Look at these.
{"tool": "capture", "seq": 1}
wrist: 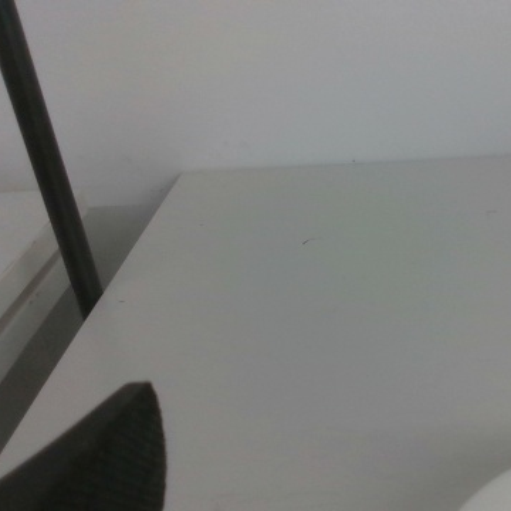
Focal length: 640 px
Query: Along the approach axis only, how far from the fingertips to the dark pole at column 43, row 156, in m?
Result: 0.292 m
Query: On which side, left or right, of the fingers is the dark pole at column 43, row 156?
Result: left
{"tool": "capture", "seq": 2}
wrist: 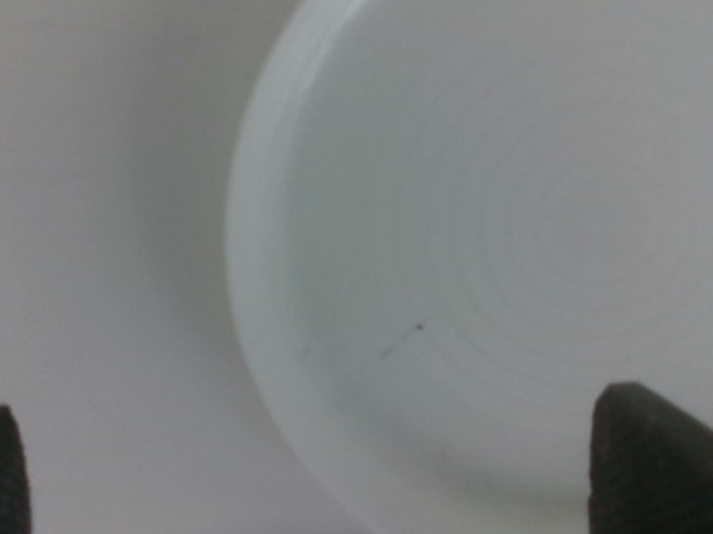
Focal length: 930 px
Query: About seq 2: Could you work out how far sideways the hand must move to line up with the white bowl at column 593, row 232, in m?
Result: right 0.068 m
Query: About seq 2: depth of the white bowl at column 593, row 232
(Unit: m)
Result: 0.219 m
